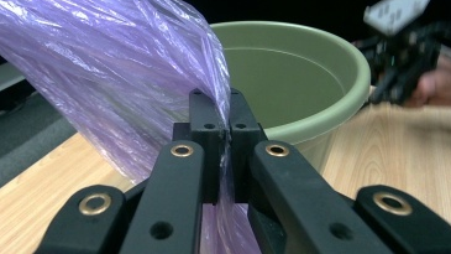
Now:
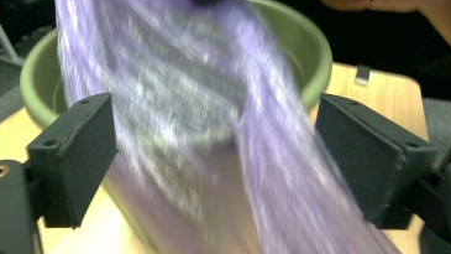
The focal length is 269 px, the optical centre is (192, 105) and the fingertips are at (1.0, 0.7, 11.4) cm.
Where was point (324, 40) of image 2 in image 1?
[361, 55]
